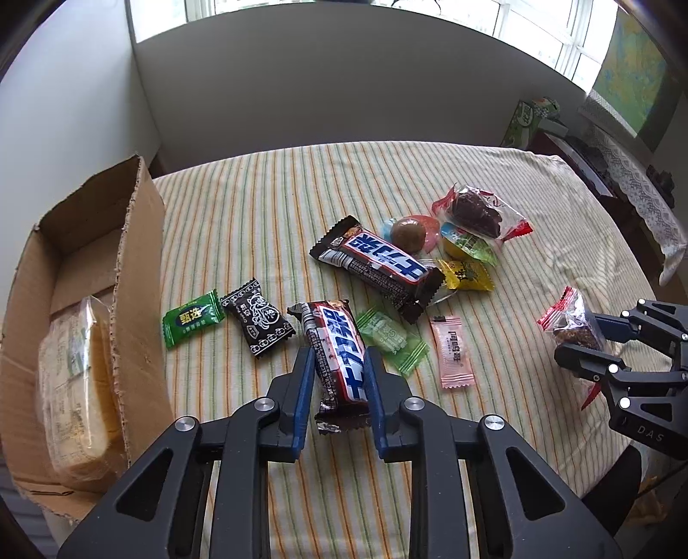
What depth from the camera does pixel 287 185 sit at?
0.723 feet

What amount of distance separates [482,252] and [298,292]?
0.134 meters

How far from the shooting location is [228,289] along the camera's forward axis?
167 millimetres

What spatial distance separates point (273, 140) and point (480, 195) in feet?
1.998

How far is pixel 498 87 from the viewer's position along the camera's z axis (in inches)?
20.80

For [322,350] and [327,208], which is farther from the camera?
[327,208]

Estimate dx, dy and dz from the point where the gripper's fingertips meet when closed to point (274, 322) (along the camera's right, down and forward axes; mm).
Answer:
(-38, -13, 21)

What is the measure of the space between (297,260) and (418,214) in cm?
11.0

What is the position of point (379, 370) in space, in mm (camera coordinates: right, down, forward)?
(16, 33, 98)

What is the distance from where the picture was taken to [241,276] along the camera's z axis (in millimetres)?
173

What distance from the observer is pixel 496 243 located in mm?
203

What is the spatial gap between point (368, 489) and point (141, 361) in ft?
0.443

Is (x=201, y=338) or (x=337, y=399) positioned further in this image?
(x=201, y=338)

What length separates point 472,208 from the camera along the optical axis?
0.174 meters

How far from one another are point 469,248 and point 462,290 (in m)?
0.031

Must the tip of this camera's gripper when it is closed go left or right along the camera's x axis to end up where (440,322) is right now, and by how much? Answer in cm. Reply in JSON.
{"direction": "right", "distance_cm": 6.6}

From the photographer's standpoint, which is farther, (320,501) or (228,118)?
(228,118)

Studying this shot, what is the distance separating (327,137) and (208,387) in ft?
2.261

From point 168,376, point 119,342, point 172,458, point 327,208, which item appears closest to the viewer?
point 172,458

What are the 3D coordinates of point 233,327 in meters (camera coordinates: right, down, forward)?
(-0.066, 0.026, 0.155)

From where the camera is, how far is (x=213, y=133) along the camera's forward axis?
1.787 feet

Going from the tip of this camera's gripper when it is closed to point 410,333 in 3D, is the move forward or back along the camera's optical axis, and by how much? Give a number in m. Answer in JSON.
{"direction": "forward", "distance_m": 0.026}

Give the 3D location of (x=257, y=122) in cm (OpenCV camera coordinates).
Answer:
(-20.6, -41.0, 55.5)

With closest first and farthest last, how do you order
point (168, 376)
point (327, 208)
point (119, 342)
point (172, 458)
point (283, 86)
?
point (172, 458) → point (119, 342) → point (168, 376) → point (327, 208) → point (283, 86)

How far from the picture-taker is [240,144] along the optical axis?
1.958 ft

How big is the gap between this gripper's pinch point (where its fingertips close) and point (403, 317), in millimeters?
48

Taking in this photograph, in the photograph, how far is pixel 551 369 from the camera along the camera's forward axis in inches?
5.59
